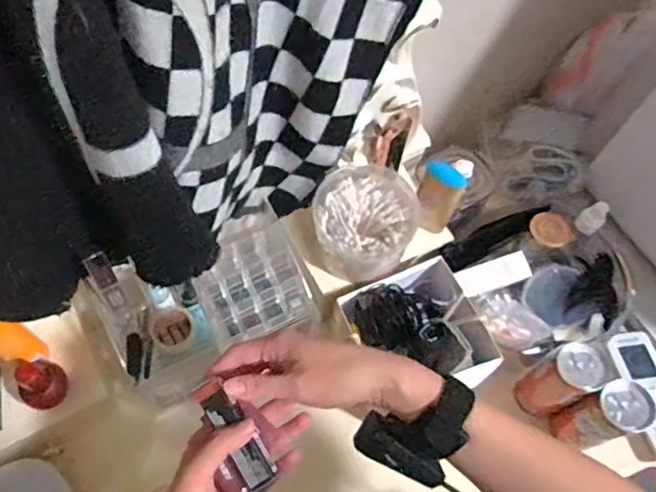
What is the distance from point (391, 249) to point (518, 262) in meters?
0.17

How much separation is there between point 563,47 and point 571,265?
30.1cm

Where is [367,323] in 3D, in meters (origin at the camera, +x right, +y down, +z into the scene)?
(0.041, 0.088, 0.670)

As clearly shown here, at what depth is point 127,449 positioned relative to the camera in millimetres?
675

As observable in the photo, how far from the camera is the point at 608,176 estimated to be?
823 mm

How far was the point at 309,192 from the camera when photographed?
63.9 cm

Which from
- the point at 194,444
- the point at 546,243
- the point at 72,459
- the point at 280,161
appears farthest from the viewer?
the point at 546,243

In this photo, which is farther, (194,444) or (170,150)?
(194,444)

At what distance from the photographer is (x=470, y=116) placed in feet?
2.84

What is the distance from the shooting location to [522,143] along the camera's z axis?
904 millimetres

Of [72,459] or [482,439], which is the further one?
[72,459]

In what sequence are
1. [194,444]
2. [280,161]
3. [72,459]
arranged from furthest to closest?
1. [72,459]
2. [280,161]
3. [194,444]

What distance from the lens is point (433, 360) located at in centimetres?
64.6

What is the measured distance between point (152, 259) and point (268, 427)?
0.18 m

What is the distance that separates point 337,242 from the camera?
2.186 ft

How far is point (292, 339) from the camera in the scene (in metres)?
0.45

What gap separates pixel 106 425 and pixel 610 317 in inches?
24.27

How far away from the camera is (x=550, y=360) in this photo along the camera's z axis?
66.0 cm

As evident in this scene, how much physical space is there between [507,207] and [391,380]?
0.49 meters

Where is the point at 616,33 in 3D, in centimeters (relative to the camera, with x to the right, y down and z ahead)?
(36.5, -27.3, 83.6)

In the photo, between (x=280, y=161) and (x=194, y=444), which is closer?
(x=194, y=444)

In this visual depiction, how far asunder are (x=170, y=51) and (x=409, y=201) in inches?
16.09

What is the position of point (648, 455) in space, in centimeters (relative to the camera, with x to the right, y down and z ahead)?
(35.9, 24.1, 72.5)
